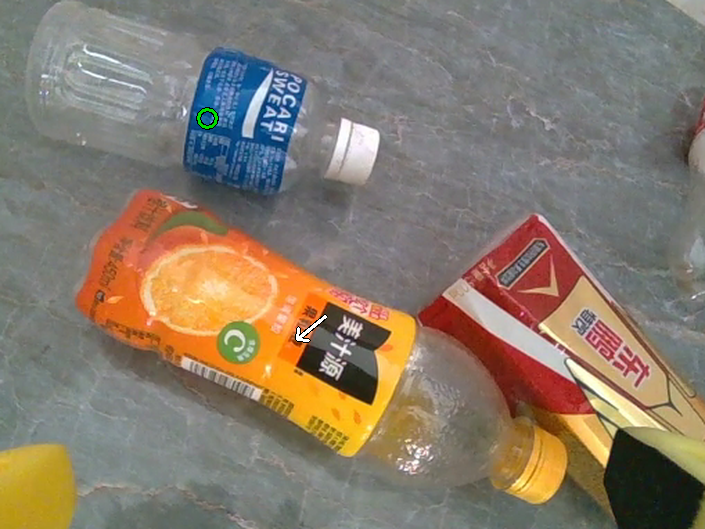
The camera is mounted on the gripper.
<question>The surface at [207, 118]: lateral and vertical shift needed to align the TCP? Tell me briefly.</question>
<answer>Roughly 5.9 centimeters to the left and 2.3 centimeters up.</answer>
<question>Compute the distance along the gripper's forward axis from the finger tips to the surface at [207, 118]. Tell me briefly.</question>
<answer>Something like 17.3 centimeters.</answer>
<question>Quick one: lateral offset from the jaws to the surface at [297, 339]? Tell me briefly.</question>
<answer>Approximately 1.5 centimeters to the left.</answer>
